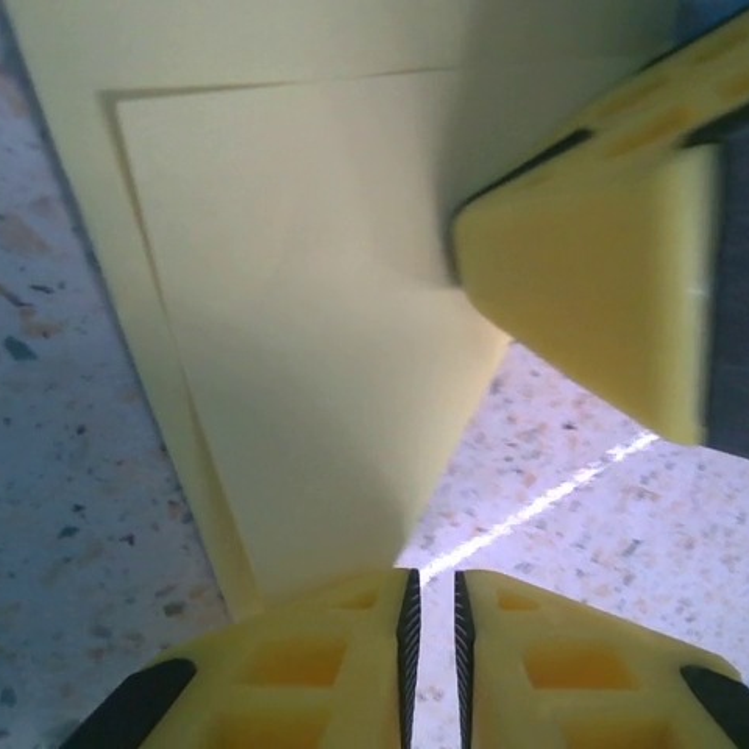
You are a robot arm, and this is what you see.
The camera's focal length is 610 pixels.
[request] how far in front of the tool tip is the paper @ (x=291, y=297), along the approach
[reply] About 0.8cm
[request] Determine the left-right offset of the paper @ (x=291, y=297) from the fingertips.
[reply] Left 2.0cm
